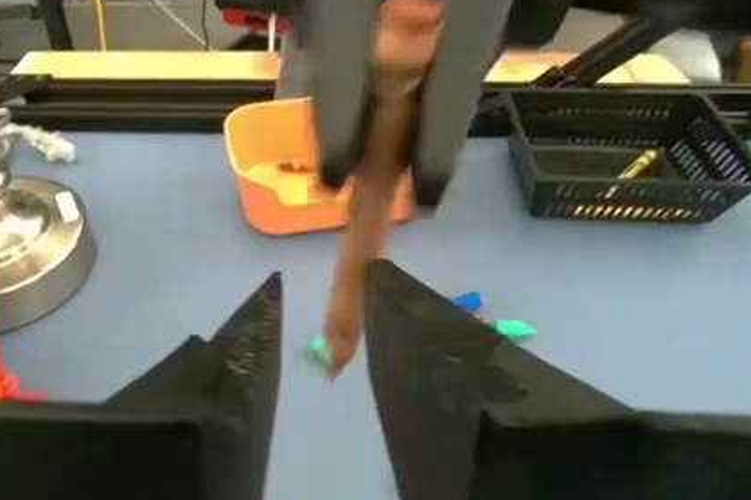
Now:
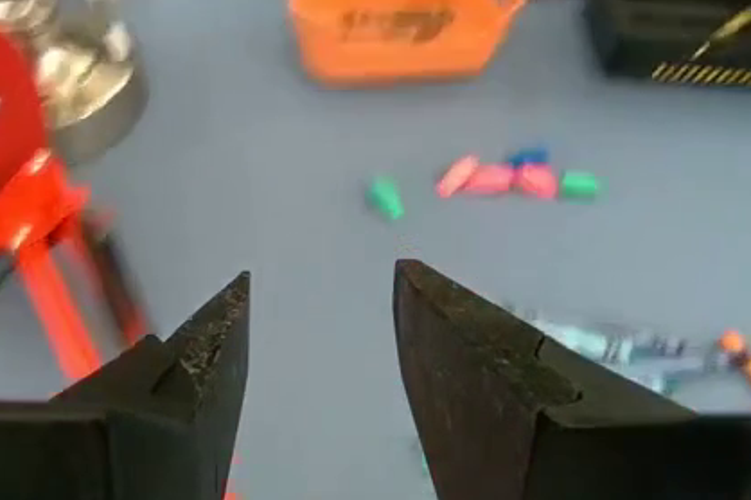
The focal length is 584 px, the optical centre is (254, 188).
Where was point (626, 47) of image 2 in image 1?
[543, 189]
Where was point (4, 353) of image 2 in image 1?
out of view
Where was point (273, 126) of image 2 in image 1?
[218, 282]
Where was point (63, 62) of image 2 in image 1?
[12, 229]
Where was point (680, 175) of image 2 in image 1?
[607, 312]
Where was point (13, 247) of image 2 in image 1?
out of view
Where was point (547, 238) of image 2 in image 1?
hidden
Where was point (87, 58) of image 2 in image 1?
[36, 224]
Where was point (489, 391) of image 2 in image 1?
on the gripper
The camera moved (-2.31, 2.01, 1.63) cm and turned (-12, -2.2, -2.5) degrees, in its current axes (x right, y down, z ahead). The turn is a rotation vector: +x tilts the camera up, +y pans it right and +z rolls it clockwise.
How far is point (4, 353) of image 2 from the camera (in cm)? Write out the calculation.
Same point in image 1: out of view, so can't triangulate
Depth ≈ 28.8 cm
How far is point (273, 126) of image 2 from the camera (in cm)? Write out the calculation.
Same point in image 1: (218, 282)
Lens distortion: small
Corrected for the turn = (218, 282) rotated by (12, 2.2, 2.5) degrees = (239, 158)
Disparity in x = 239 - 273 = -34 px
Pixels from centre = 239 - 254 = -15 px
Depth = (focal length * move right - pixels from centre * move ahead) / disparity = (584 * (-2.31) - (-15) * 1.63) / (-34) = (-1349.04 - (-24.45)) / (-34) = -1324.59 / (-34) = 39.0 cm
